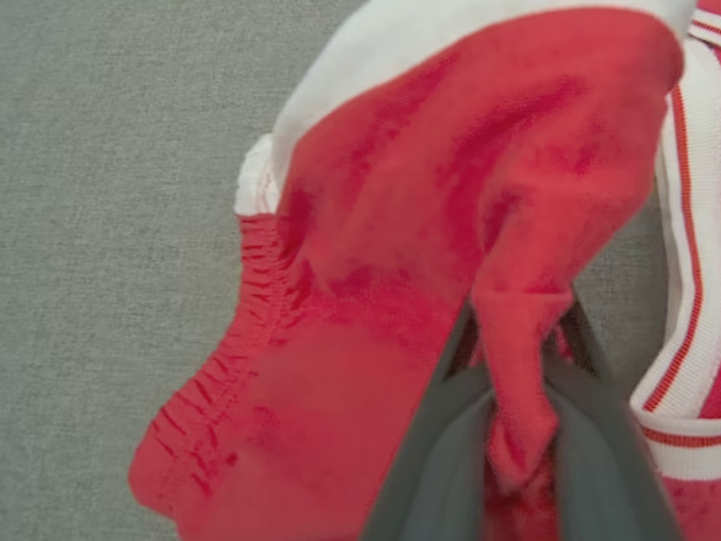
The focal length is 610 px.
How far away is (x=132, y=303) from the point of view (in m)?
0.247

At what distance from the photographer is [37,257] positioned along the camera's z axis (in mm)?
269

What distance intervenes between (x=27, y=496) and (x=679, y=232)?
24.0cm

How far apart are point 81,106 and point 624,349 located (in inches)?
9.76

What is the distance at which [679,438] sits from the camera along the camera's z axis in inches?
5.56

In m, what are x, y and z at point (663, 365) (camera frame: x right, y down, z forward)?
(0.080, 0.026, 0.150)

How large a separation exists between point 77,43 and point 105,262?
11.7cm

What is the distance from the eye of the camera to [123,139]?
0.893ft

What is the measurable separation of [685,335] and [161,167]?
206mm

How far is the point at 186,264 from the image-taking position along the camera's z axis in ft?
0.799

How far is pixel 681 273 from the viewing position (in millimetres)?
158

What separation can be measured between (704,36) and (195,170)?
19.4 centimetres

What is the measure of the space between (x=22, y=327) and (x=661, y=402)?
23.4 cm

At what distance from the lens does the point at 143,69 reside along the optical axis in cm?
28.3

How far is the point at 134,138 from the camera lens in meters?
0.271

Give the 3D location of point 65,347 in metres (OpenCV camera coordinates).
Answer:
(-0.107, 0.028, 0.253)

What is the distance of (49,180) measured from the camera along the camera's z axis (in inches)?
11.00

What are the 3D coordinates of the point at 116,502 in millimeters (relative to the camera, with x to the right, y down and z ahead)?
(-81, 79, 231)
